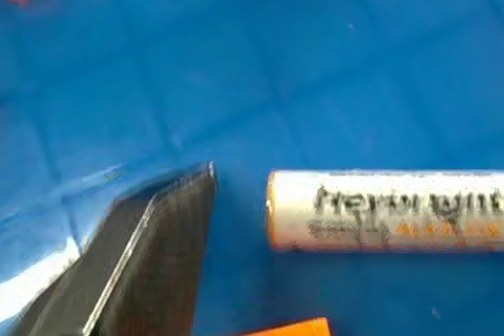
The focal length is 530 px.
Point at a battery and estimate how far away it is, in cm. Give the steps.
Pixel: (319, 210)
Opposite edges: (405, 172), (405, 250)
Span in pixels = 250 - 172 = 78 px
Physical span ~ 1.4 cm
Distance from the camera = focal length * physical span / span in pixels = 530 * 1.4 / 78 = 9.5 cm
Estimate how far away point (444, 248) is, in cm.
9.7
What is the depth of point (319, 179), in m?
0.099
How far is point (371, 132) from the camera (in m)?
0.111
